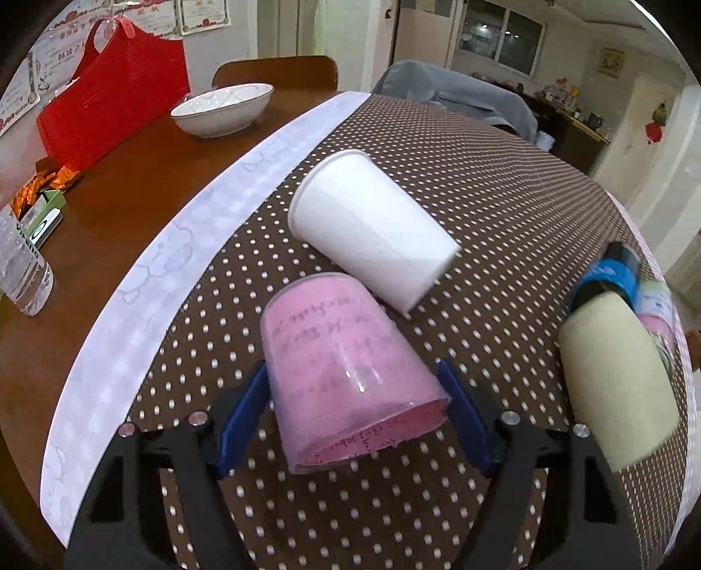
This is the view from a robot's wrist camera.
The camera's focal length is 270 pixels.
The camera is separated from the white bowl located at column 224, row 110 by 271 millimeters.
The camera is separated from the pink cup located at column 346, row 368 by 83 millimeters.
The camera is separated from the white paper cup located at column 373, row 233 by 134 millimeters.
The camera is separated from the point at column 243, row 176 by 241 millimeters.
